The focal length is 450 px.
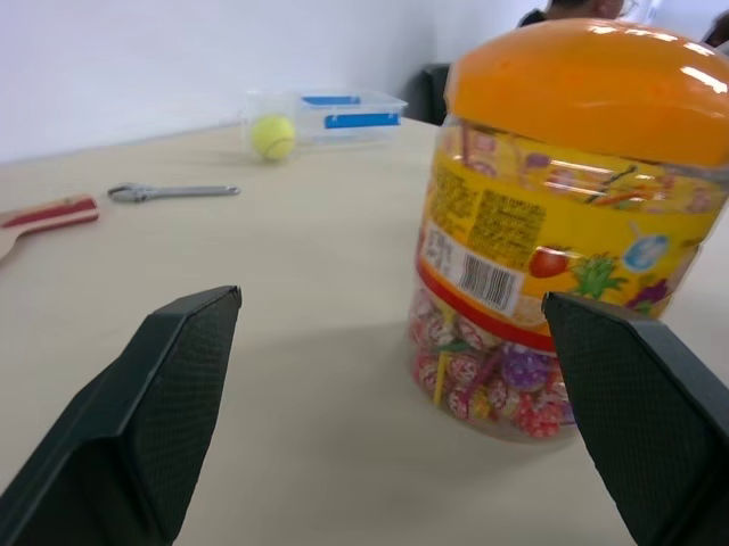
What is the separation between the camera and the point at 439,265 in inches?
8.24

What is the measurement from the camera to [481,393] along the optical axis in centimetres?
21.8

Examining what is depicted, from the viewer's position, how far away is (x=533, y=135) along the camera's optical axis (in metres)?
0.16

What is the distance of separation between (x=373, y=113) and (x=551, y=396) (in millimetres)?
577

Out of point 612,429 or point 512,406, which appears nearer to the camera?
point 612,429

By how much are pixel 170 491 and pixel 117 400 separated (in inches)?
0.68

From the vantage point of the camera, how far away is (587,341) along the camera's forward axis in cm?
8.4

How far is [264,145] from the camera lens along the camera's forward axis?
550 millimetres

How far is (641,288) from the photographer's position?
17.4 cm

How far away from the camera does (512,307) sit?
188mm

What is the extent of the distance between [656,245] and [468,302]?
75 mm

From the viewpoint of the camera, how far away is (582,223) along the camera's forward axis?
163 mm

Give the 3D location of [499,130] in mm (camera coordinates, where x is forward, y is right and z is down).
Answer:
(175, 53, -56)

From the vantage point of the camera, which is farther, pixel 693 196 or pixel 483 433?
pixel 483 433

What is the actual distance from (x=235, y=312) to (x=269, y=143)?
0.49m

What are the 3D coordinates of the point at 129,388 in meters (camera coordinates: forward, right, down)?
(0.061, -0.032, 0.016)

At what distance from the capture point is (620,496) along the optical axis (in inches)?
2.83

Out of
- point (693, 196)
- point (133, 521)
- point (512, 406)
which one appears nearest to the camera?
point (133, 521)

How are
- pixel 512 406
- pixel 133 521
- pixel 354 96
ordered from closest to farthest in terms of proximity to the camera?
1. pixel 133 521
2. pixel 512 406
3. pixel 354 96

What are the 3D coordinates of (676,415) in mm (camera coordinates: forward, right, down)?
(62, 44, 20)

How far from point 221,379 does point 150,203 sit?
0.40m

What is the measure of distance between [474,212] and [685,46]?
9.2cm
